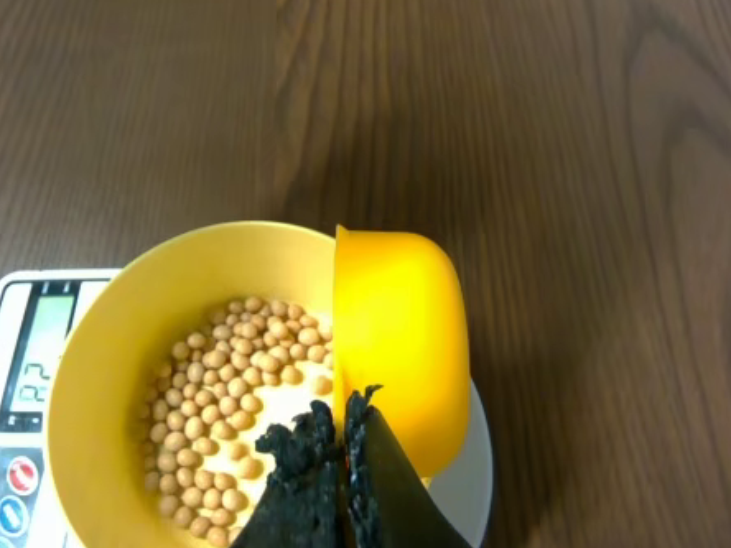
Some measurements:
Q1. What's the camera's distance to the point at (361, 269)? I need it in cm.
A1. Around 12.4 centimetres.

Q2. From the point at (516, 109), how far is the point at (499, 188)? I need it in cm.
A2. Around 6.0 centimetres.

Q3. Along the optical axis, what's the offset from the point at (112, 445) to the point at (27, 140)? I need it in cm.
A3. Around 10.9 centimetres.

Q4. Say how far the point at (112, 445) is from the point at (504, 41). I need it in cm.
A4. Around 32.5 centimetres.

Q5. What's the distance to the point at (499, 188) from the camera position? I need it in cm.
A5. Around 30.2 centimetres.

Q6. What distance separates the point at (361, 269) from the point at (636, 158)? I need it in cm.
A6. Around 26.0 centimetres.

